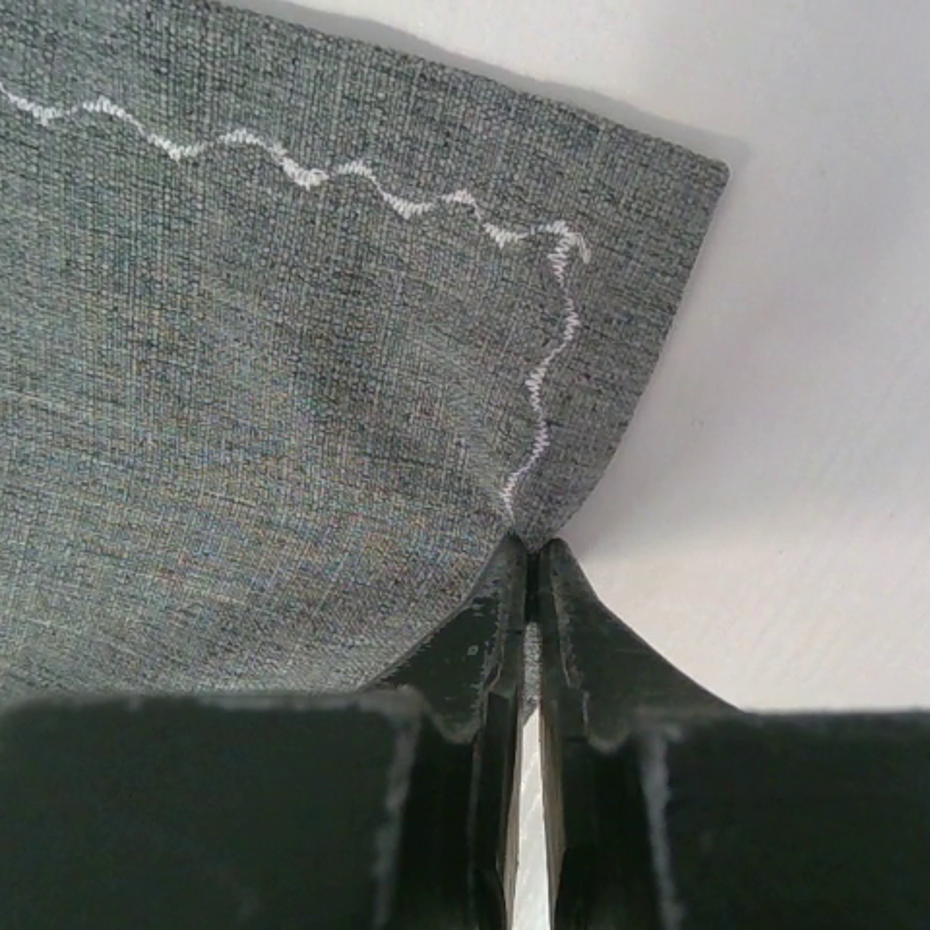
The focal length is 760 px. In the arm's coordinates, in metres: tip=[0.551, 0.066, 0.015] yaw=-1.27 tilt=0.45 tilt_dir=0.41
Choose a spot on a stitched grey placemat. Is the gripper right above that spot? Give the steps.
Stitched grey placemat: pixel (295, 310)
Spot straight below the gripper: (531, 550)
Gap right in the picture ≈ -0.040 m
Gap up in the picture ≈ 0.048 m
Picture right, in the arm's axes = (cos(yaw), sin(yaw)) = (cos(-1.27), sin(-1.27)) = (0.296, -0.955)
Picture up, in the arm's axes = (-sin(yaw), cos(yaw)) = (0.955, 0.296)
Move = gap right * picture right + gap up * picture up = -0.040 * (0.296, -0.955) + 0.048 * (0.955, 0.296) = (0.034, 0.052) m
Target = tip + move = (0.551, 0.066) + (0.034, 0.052) = (0.585, 0.118) m
Distance to move = sqrt(0.034^2 + 0.052^2) = 0.062 m
Lined up (within 0.02 m)? 0.062 >= 0.02, so no
